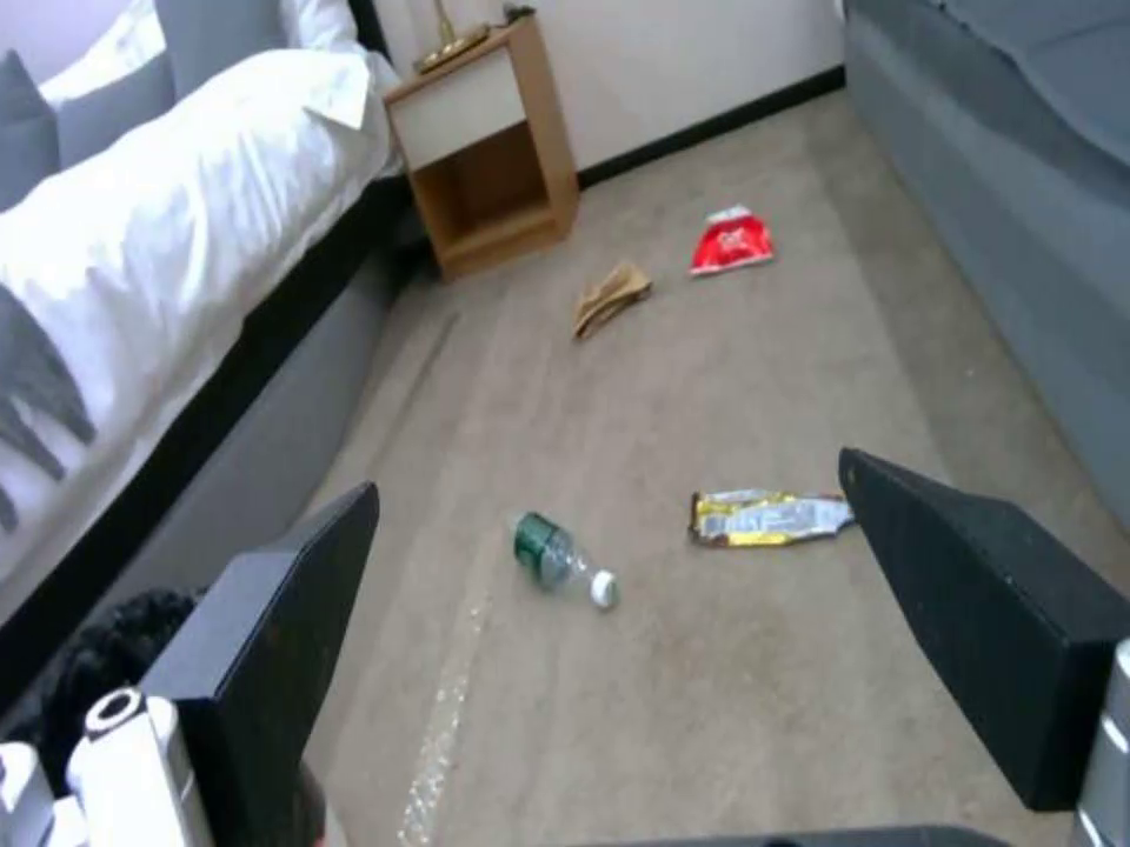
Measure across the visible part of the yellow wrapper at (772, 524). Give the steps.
Real size ~ 6.3 cm
Endpoints: (772, 492), (772, 546)
Size in pixels = 546 - 492 = 54 px
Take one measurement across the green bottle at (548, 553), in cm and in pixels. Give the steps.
Real size ~ 15.0 cm
Endpoints: (516, 523), (606, 609)
Size in pixels = sqrt((606 - 516)**2 + (609 - 523)**2) = 124 px
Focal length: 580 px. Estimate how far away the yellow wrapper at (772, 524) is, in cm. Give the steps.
Depth = focal length * real size / size in pixels = 580 * 6.3 / 54 = 67.7 cm
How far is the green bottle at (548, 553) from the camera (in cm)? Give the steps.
Depth = focal length * real size / size in pixels = 580 * 15.0 / 124 = 70.2 cm
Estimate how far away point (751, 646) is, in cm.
61.7
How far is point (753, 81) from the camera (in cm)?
169.4
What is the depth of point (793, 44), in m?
1.637
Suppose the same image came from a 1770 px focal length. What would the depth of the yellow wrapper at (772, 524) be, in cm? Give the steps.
Depth = focal length * real size / size in pixels = 1770 * 6.3 / 54 = 206.5 cm
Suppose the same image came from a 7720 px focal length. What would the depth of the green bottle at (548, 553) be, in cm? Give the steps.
Depth = focal length * real size / size in pixels = 7720 * 15.0 / 124 = 933.9 cm
